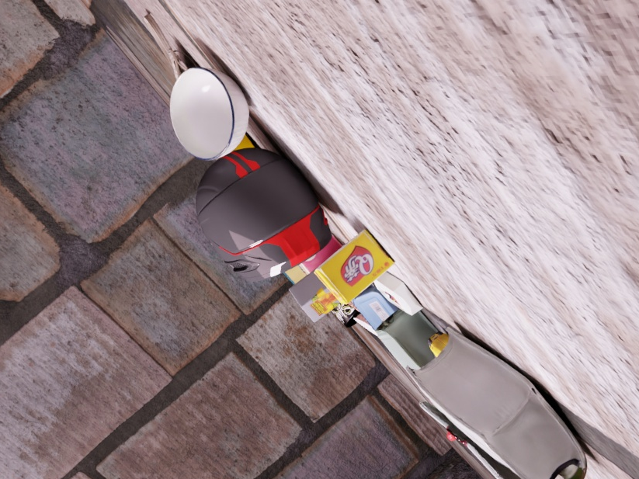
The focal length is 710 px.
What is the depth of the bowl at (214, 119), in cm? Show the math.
Endpoints: (208, 68), (208, 160)
Real span ≈ 12.1 cm
Span in the image = 160 - 68 = 92 px
Depth = focal length · real span / span in the image = 710 · 12.1 / 92 = 93.4 cm
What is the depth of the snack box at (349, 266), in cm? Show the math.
Endpoints: (327, 288), (379, 243)
Real span ≈ 9.2 cm
Span in the image = √((379 - 327)² + (288 - 243)²) = 69 px
Depth = focal length · real span / span in the image = 710 · 9.2 / 69 = 94.7 cm
